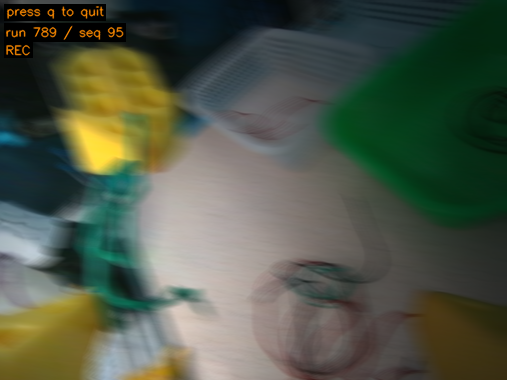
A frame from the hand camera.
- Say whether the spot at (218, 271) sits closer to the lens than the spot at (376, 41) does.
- Yep.
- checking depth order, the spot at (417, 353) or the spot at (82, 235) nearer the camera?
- The spot at (417, 353).
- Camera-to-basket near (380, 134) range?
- ~20.2 inches.
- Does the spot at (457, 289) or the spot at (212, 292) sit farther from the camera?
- The spot at (212, 292).
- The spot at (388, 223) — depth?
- ~17.0 inches.
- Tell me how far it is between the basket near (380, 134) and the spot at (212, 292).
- ~14.6 inches.
